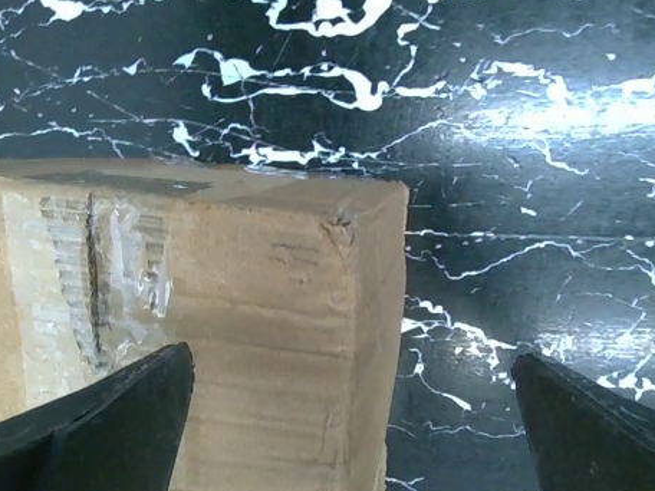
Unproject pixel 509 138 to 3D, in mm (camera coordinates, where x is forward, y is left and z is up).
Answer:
(298, -97, 57)

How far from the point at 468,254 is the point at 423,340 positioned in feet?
0.188

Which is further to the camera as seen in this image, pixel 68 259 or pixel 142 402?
pixel 68 259

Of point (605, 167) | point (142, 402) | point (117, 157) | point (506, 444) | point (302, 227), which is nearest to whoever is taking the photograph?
point (142, 402)

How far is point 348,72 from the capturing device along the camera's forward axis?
31.2 cm

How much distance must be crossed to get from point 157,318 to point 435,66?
21.3cm

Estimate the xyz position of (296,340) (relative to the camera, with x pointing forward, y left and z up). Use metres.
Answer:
(0.148, 0.008, -0.025)

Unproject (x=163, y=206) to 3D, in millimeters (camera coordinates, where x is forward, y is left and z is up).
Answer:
(150, 43, 10)

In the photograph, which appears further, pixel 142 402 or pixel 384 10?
pixel 384 10

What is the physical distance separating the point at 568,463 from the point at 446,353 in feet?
0.696

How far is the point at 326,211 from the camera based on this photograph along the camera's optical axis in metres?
0.145

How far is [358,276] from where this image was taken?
0.146 meters

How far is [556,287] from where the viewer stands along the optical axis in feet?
0.992

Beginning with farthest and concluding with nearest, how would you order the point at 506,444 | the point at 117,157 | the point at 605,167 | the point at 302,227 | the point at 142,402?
1. the point at 117,157
2. the point at 506,444
3. the point at 605,167
4. the point at 302,227
5. the point at 142,402

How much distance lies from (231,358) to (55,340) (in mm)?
53

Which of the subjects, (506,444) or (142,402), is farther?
(506,444)

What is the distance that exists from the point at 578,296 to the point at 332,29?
0.198 meters

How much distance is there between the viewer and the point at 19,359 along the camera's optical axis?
16.7cm

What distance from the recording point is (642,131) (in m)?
0.283

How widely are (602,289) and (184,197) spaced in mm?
241

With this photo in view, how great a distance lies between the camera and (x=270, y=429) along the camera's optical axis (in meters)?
0.155

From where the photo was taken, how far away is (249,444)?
0.157 metres

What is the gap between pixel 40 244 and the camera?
0.159 metres
